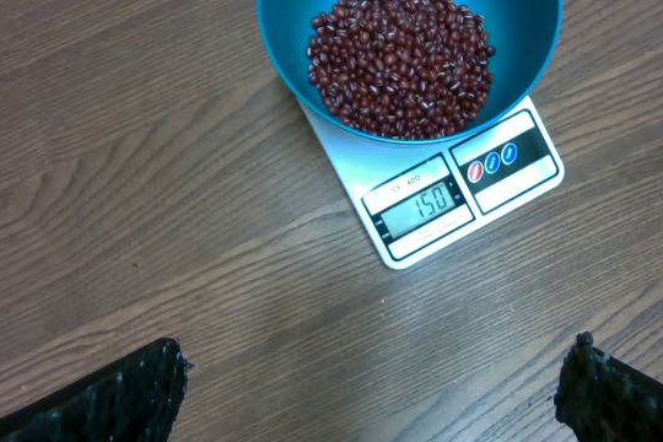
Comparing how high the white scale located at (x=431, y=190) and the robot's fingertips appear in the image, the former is higher.
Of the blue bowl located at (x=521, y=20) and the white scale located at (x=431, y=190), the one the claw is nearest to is the white scale.
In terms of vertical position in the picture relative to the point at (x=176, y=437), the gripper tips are further up.
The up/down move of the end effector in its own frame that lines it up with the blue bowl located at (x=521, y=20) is 0.077 m up.
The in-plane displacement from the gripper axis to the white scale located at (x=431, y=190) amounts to 0.038 m to the right and 0.035 m down.
